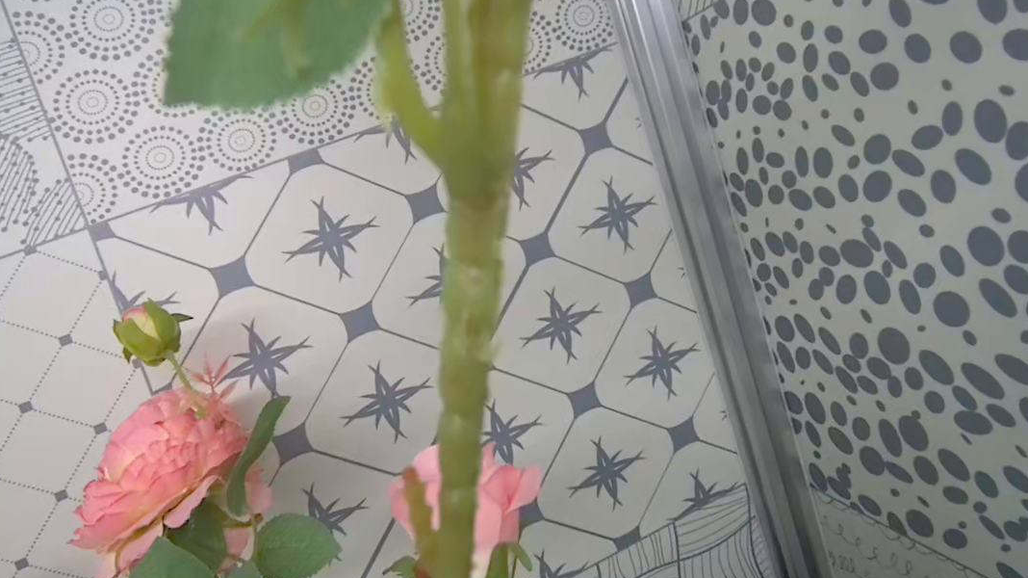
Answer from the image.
How wide is the pink flower at pixel <173, 447> from the gripper's point of view? Best guess: 0.046 m.
I'd like the distance from the camera to the pink flower at pixel <173, 447>. The pink flower at pixel <173, 447> sits about 0.259 m away.
